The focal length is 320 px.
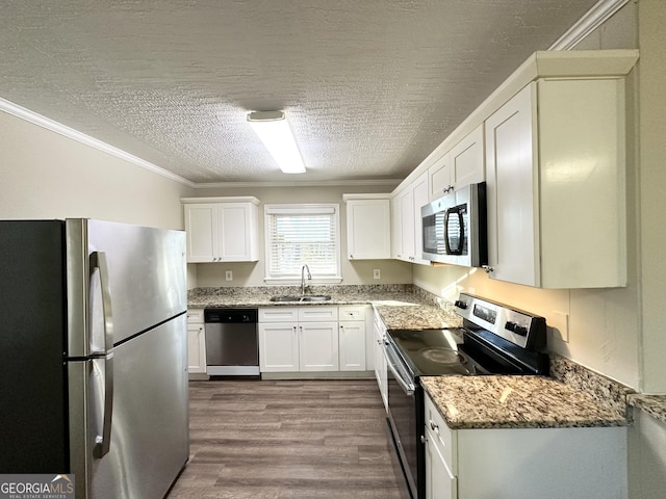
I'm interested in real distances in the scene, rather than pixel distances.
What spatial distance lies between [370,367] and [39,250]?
3113 mm

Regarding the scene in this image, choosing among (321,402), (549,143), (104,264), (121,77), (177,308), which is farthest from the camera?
(321,402)

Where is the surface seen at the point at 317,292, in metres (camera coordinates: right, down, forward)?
(-0.20, 0.57, 4.25)

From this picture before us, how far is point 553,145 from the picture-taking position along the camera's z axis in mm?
1128

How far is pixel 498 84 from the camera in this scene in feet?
5.80

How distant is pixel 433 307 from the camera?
130 inches

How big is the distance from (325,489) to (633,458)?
1.61 m

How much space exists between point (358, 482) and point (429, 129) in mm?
2507

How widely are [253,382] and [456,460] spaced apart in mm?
2917

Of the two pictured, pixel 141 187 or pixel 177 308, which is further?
pixel 141 187

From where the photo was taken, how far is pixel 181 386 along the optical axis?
2.15 meters

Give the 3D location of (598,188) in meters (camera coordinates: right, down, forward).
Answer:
(0.94, -0.22, 1.14)

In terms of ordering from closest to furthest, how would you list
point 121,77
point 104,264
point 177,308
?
point 104,264
point 121,77
point 177,308

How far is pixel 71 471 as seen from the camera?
1.35 metres

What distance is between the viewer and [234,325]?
365 cm

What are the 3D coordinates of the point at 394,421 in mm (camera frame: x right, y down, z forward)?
(417, 1160, 2178)

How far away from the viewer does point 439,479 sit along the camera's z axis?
1.34m

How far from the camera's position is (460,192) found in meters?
1.61

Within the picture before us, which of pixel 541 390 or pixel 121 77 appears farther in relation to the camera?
pixel 121 77

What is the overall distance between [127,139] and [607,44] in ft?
9.71

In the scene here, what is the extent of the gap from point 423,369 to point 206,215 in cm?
324

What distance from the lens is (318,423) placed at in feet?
9.07
